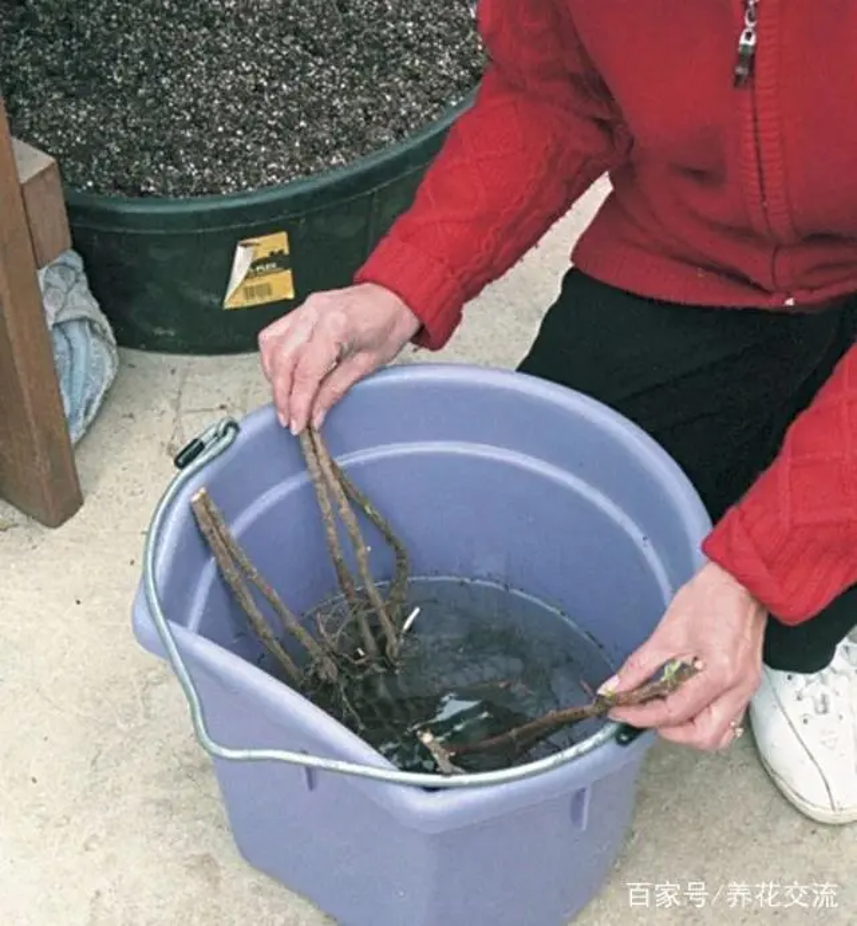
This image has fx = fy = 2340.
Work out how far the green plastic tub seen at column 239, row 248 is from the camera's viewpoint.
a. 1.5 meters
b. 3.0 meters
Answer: b
